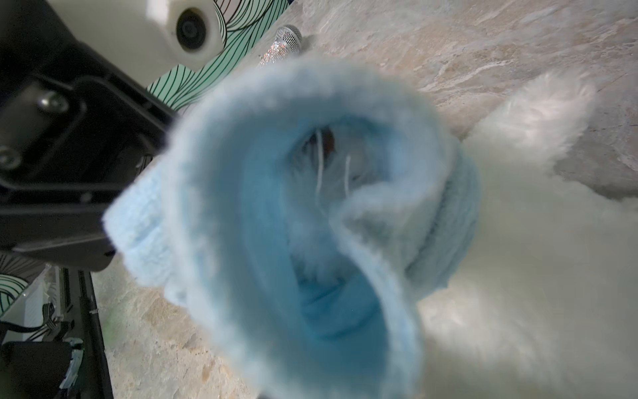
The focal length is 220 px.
(1) What is the fingertip distance to the glittery silver microphone? Tell me briefly.
Solution: Something like 43.2 cm.
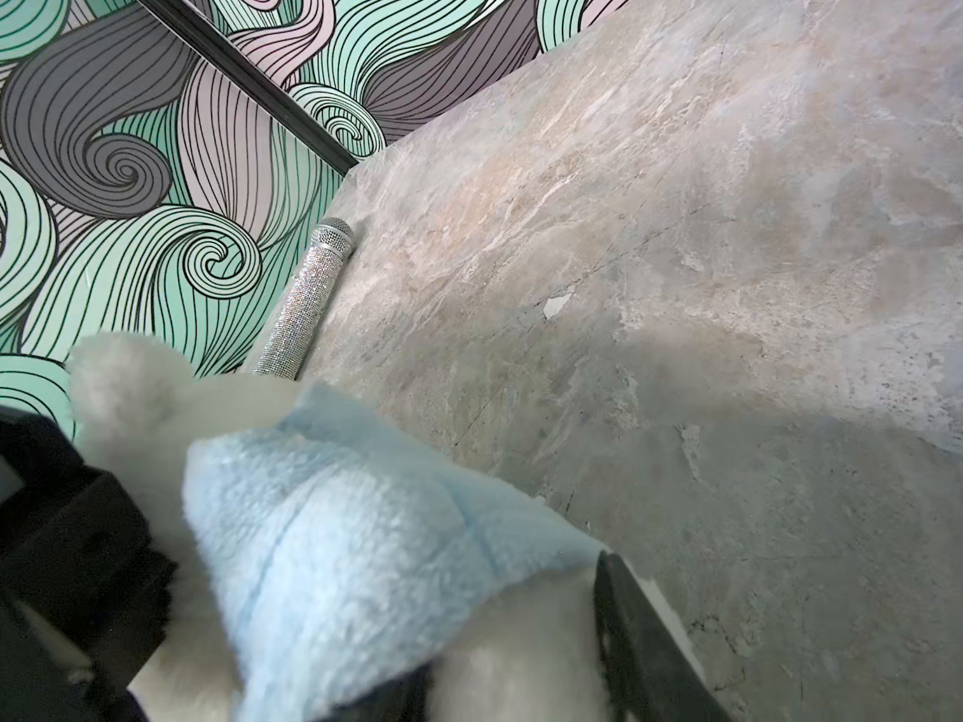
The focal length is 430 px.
(2) What is the fingertip distance to the blue cloth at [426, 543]? Tell me briefly.
Solution: Something like 2.8 cm.
